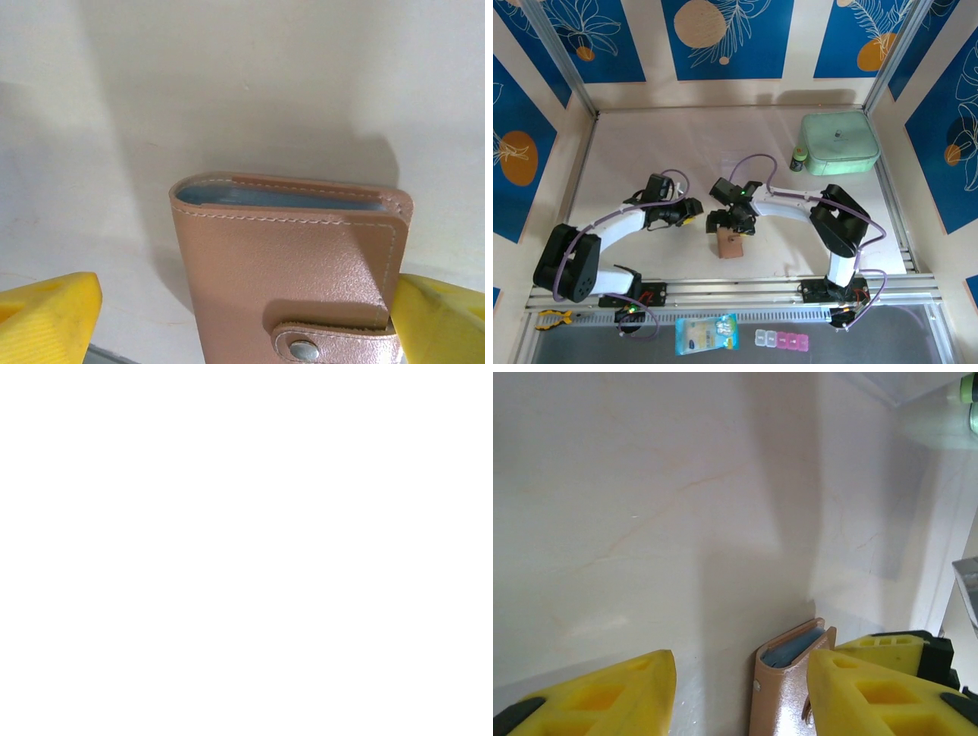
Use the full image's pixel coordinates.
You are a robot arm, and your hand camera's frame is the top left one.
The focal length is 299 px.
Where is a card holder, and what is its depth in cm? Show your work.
Location: (288, 274)
Edges: (185, 268), (399, 268)
Apparent span = 399 − 185 = 214 px
Real span ≈ 6.6 cm
Distance = focal length × real span / apparent span = 299 × 6.6 / 214 = 9.2 cm
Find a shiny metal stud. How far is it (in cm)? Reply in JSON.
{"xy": [304, 351], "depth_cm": 9.7}
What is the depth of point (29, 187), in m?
0.15
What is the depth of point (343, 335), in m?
0.09
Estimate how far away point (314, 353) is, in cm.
9.7
